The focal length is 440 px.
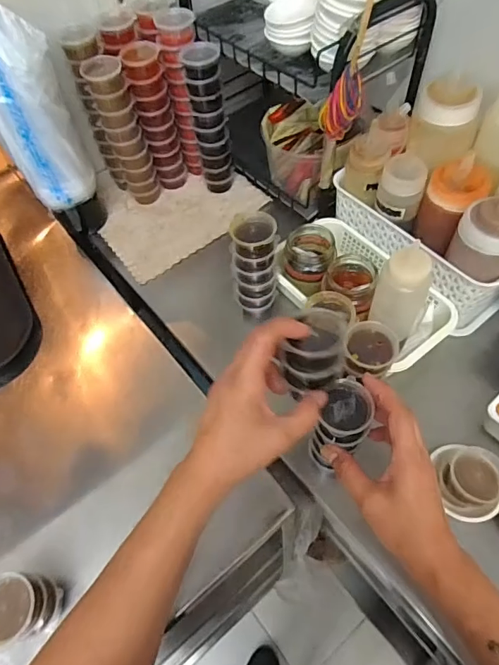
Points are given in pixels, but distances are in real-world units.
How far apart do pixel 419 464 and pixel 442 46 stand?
1.643 ft

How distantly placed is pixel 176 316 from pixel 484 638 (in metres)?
0.622

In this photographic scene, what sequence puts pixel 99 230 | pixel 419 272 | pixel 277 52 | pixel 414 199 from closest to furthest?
pixel 419 272 → pixel 414 199 → pixel 277 52 → pixel 99 230

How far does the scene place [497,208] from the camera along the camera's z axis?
0.437 m

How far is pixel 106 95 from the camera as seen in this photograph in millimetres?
581

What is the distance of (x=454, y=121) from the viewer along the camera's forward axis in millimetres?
471

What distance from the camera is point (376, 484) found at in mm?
356

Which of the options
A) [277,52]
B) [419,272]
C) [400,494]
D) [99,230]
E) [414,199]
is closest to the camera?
[400,494]

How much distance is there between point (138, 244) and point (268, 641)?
102.7 cm

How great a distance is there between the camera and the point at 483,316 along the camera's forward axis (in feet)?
1.864

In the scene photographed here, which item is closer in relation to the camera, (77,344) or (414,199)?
(414,199)

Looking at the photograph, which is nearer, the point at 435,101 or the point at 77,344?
the point at 435,101

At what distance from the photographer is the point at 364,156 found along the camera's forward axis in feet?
1.724

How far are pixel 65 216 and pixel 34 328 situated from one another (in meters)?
0.197

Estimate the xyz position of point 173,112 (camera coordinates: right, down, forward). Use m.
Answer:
(-0.112, -0.324, 0.652)

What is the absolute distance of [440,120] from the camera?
471 millimetres

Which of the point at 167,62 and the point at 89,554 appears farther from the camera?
the point at 167,62

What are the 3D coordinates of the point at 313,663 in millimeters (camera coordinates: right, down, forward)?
(158, 811, 1087)

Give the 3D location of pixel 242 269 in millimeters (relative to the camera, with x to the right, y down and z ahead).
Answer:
(-9, -75, 527)

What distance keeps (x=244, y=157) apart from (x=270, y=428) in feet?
2.126

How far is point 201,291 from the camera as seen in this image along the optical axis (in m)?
0.811

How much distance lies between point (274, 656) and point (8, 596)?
0.967 meters

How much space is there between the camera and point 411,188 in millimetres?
504
